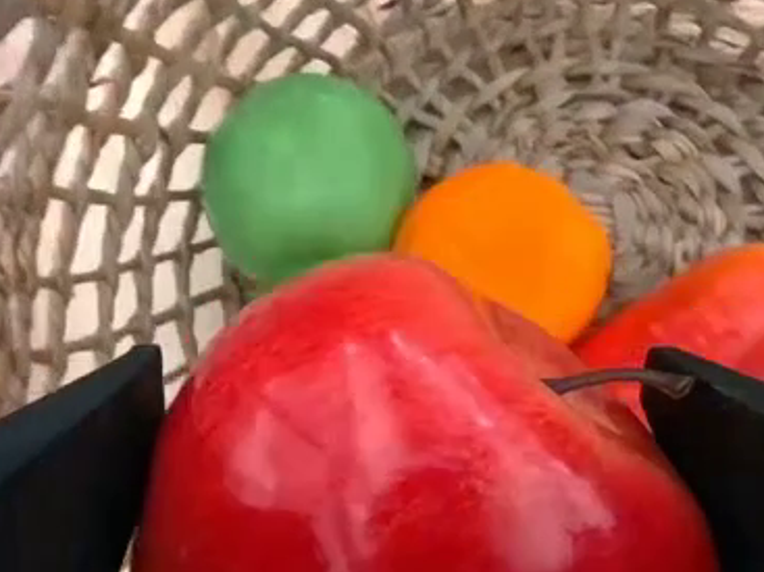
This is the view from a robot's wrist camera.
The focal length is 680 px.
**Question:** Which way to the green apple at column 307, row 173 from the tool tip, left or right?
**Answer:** left

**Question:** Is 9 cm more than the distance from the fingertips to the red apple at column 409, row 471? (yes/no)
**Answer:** Yes.

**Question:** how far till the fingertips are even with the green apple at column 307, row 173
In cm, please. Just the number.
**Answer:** 13

